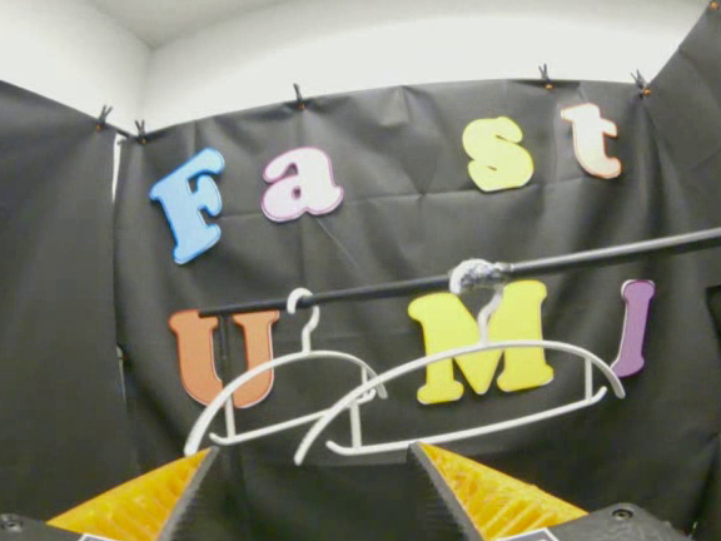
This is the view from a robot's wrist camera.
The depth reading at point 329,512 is 79.7 centimeters.
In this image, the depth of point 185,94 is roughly 172.8 centimeters.
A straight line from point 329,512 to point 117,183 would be 126.0 centimeters long.
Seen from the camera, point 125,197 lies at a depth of 107.2 centimeters.
